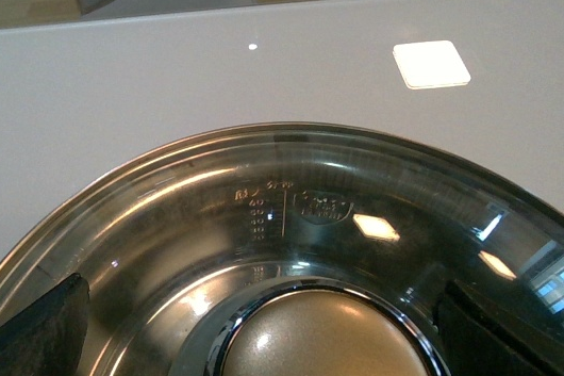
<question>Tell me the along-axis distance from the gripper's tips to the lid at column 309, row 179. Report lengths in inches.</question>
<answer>The lid at column 309, row 179: 3.9 inches.</answer>
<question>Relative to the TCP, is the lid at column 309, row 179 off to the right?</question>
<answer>yes</answer>
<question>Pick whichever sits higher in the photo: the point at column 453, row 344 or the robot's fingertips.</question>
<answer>In the photo, the robot's fingertips appear higher than the point at column 453, row 344.</answer>
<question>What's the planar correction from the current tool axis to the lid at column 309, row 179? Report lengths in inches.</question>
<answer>Move 1.2 inches to the right and 0.8 inches down.</answer>
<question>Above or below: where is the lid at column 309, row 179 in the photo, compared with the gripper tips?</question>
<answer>The lid at column 309, row 179 appears above the gripper tips in the photo.</answer>
